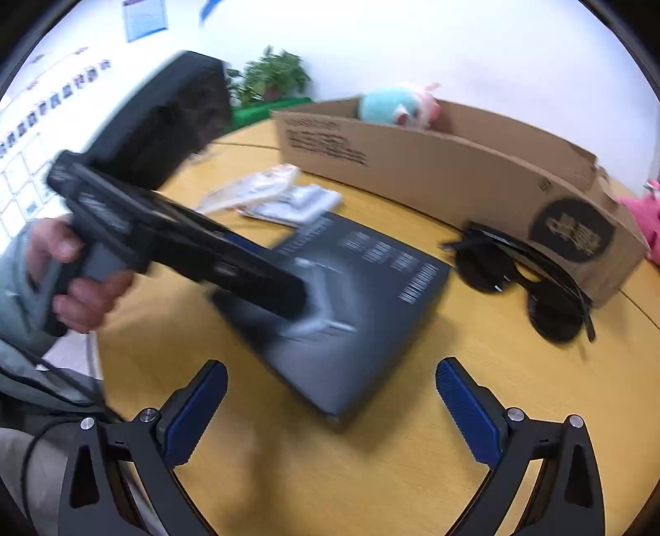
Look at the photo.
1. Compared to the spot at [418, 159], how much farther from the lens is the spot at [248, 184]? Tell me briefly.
Close to 72 mm.
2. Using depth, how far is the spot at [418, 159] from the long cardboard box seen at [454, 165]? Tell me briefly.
Around 34 mm, point to point.
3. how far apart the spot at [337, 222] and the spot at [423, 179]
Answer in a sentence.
I get 101 mm.
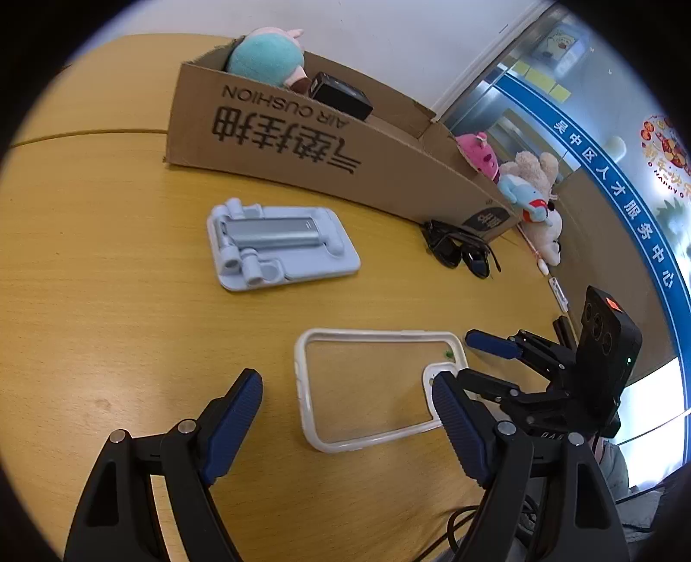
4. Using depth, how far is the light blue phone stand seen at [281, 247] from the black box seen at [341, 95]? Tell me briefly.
Around 324 mm, point to point.
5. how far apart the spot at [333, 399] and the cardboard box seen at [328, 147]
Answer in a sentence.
I get 180 mm.
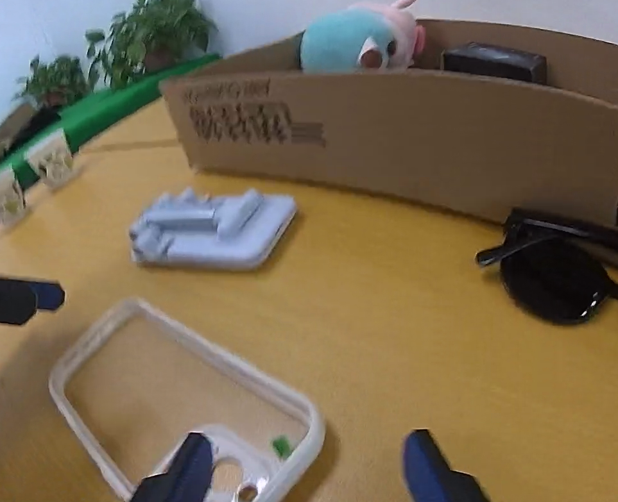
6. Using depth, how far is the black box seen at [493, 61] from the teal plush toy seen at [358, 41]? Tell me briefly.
Around 134 mm, point to point.
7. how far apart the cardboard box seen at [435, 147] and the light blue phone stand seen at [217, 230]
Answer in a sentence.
I get 130 mm.
